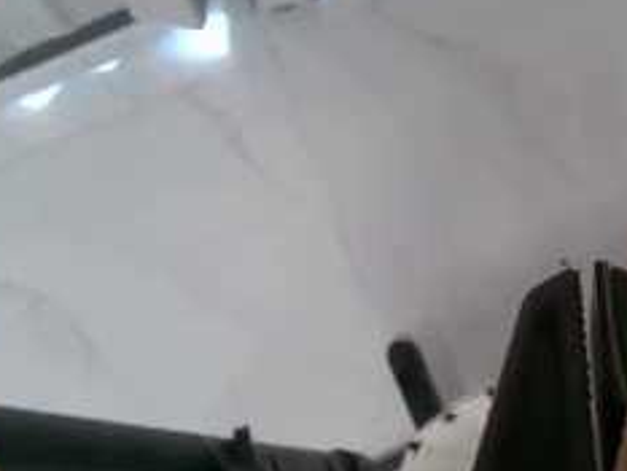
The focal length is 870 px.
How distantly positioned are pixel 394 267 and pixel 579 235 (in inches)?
9.36

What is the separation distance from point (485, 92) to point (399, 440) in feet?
1.510

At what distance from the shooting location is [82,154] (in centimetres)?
127.1

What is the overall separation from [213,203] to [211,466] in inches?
33.86

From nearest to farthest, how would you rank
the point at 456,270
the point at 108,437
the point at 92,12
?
the point at 108,437 → the point at 456,270 → the point at 92,12

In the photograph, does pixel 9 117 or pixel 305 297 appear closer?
pixel 305 297

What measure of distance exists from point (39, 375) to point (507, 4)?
775mm

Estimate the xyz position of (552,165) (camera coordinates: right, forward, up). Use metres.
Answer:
(0.305, 1.092, 0.091)

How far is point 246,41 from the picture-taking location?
4.098ft

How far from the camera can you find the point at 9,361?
1.221 meters

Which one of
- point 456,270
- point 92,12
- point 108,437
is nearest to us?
point 108,437

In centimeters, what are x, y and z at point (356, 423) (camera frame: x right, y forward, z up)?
(5.4, 107.1, -23.1)

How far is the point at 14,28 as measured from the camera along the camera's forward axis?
4.172 ft

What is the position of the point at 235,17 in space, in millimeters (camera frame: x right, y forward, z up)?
(-95, 1262, 291)

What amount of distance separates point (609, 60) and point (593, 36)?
0.040 metres

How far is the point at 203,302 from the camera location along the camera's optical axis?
117.0 cm

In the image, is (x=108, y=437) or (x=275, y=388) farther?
(x=275, y=388)

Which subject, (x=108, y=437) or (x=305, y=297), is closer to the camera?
(x=108, y=437)

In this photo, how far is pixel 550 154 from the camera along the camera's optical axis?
109.7 cm

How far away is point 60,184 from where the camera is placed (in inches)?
49.95

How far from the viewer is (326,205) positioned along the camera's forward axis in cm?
115.9

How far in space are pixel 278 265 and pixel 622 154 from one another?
1.515ft

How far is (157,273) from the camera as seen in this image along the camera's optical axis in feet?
3.928
